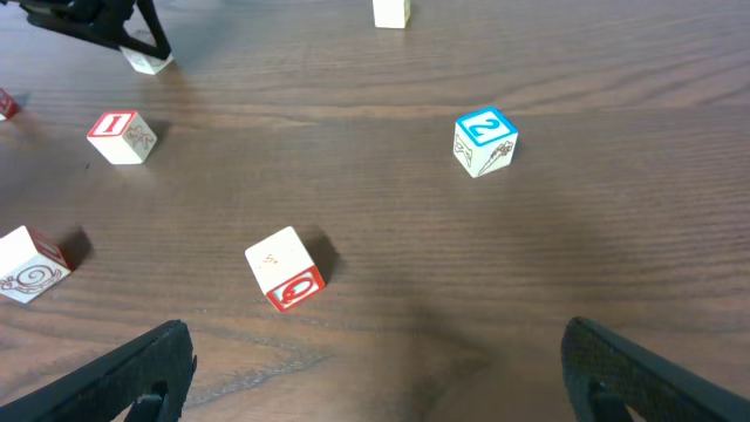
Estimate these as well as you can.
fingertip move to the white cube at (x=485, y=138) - Right: 0.07 m, then up: 0.01 m, then forward: 0.16 m
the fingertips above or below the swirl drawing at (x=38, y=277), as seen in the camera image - Below
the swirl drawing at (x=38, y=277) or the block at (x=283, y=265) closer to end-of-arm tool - The block
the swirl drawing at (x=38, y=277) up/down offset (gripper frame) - Down: 0.06 m
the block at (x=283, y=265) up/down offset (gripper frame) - Down: 0.04 m
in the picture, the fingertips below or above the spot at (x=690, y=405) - Above
